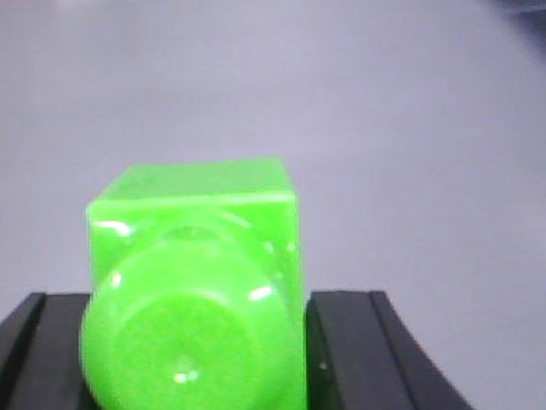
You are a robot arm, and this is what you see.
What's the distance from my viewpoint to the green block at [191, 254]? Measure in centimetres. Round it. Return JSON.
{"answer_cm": 9}

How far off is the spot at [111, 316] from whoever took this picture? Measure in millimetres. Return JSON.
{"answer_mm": 87}

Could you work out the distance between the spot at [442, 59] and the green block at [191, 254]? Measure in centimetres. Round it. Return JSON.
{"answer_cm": 204}

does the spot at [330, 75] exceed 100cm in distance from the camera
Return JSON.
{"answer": true}

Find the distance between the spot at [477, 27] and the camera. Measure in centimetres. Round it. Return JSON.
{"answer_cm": 217}

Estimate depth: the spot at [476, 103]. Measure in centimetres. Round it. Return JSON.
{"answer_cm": 191}

